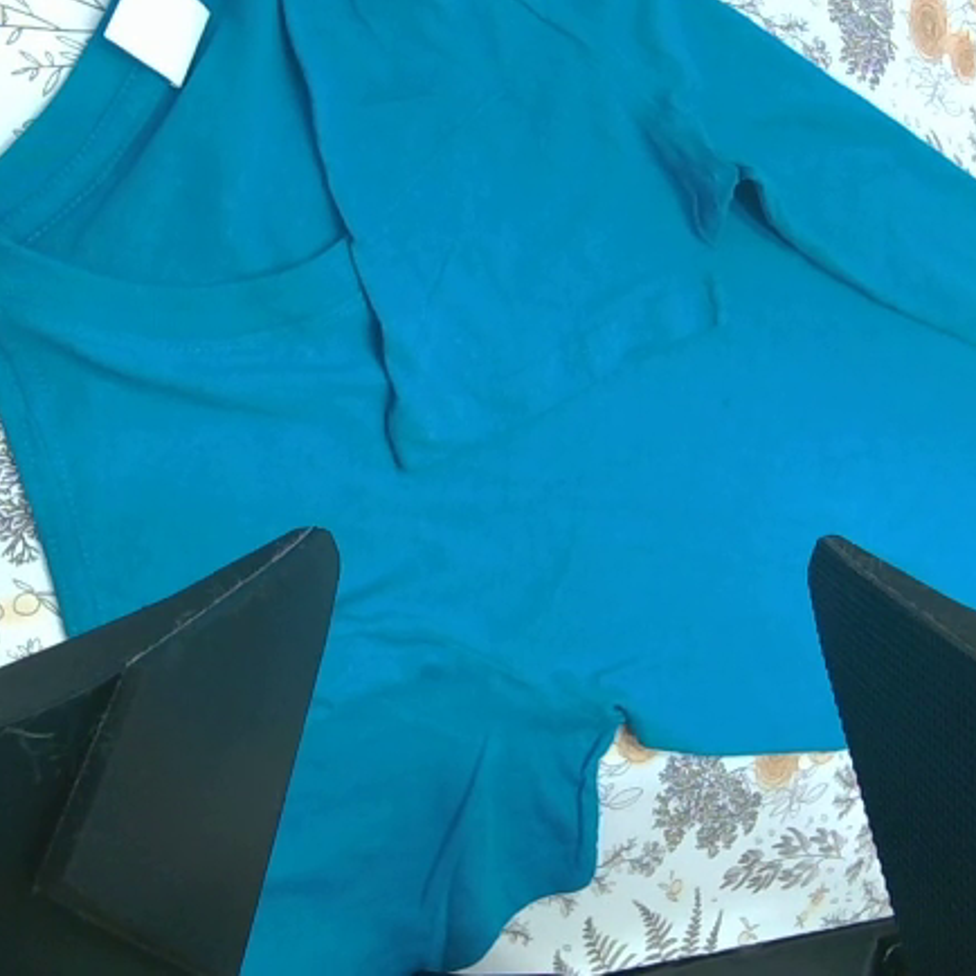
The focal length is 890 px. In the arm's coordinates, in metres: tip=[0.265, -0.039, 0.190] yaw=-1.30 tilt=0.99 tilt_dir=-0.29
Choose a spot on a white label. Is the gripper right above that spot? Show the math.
White label: pixel (158, 19)
Spot straight below the gripper: (234, 461)
Offset right in the picture ~ -0.021 m
Offset up in the picture ~ 0.130 m
Picture right, in the arm's axes = (cos(yaw), sin(yaw)) = (cos(-1.30), sin(-1.30)) = (0.267, -0.964)
Picture up, in the arm's axes = (-sin(yaw), cos(yaw)) = (0.964, 0.267)
Move = offset right * picture right + offset up * picture up = -0.021 * (0.267, -0.964) + 0.130 * (0.964, 0.267) = (0.120, 0.055) m
Target = tip + move = (0.265, -0.039) + (0.120, 0.055) = (0.385, 0.016) m
Length of the move = sqrt(0.120**2 + 0.055**2) = 0.132 m
Lined up (within 0.02 m)? 0.132 >= 0.02, so no
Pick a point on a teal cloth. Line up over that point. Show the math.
Teal cloth: pixel (498, 268)
Spot straight below the gripper: (234, 461)
Offset right in the picture ~ 0.098 m
Offset up in the picture ~ 0.067 m
Picture right, in the arm's axes = (cos(yaw), sin(yaw)) = (cos(-1.30), sin(-1.30)) = (0.267, -0.964)
Picture up, in the arm's axes = (-sin(yaw), cos(yaw)) = (0.964, 0.267)
Move = offset right * picture right + offset up * picture up = 0.098 * (0.267, -0.964) + 0.067 * (0.964, 0.267) = (0.091, -0.077) m
Target = tip + move = (0.265, -0.039) + (0.091, -0.077) = (0.356, -0.116) m
Length of the move = sqrt(0.091**2 + (-0.077)**2) = 0.119 m
Lined up to begin with (within 0.02 m)? 0.119 >= 0.02, so no
